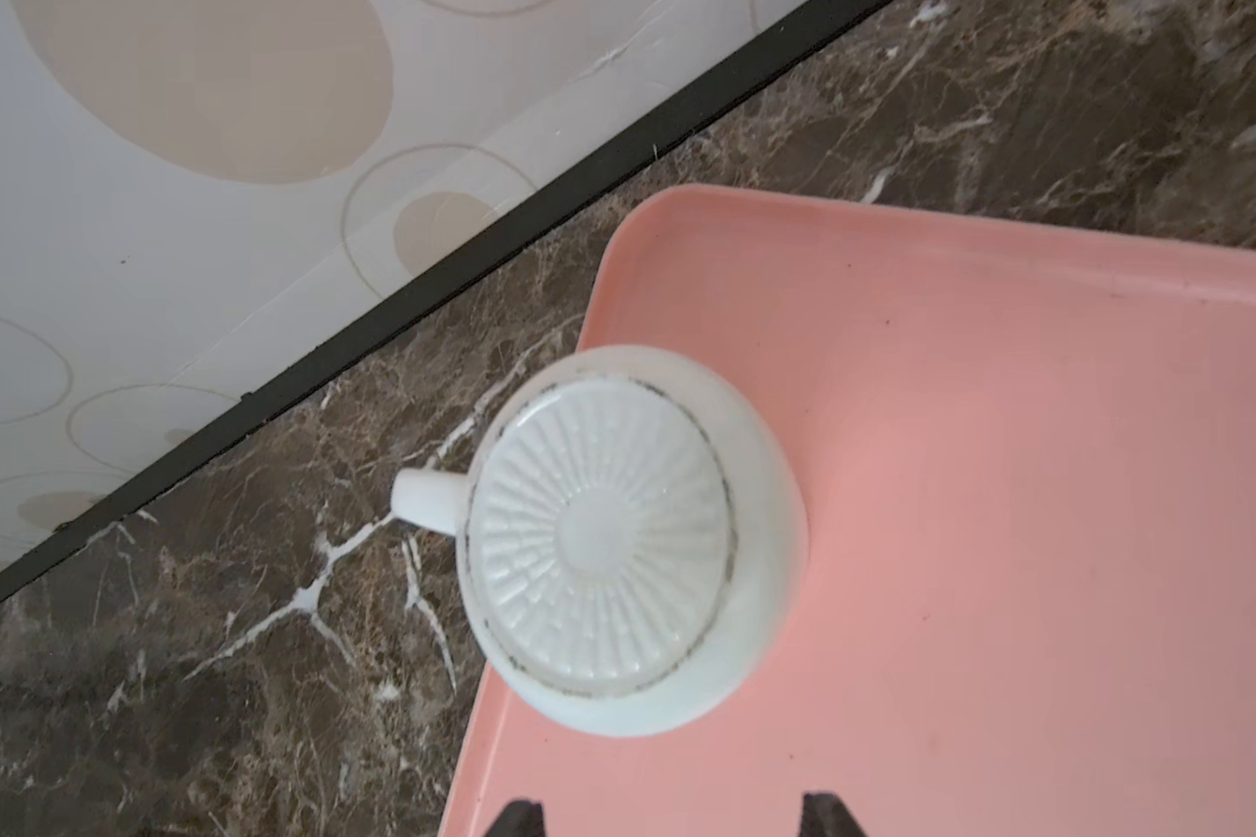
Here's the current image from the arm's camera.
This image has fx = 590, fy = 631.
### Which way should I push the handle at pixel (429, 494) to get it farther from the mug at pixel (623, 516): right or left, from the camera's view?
Left

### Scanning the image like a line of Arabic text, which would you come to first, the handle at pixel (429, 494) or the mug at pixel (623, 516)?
The mug

